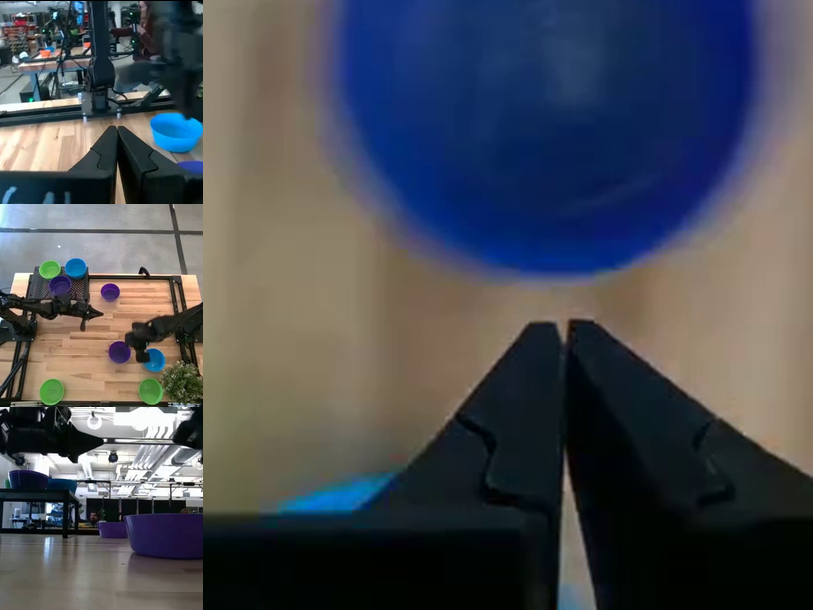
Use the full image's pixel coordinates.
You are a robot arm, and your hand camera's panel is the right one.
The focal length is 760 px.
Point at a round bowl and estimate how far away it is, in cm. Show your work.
Location: (548, 42)
Edge pixels: (337, 38), (758, 60)
Apparent size = √((758 − 337)² + (60 − 38)²) = 422 px
True size ≈ 12.1 cm
Depth = focal length × true size / apparent size = 760 × 12.1 / 422 = 21.8 cm
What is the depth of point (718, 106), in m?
0.225
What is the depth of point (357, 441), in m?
0.250
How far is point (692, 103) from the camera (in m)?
0.229
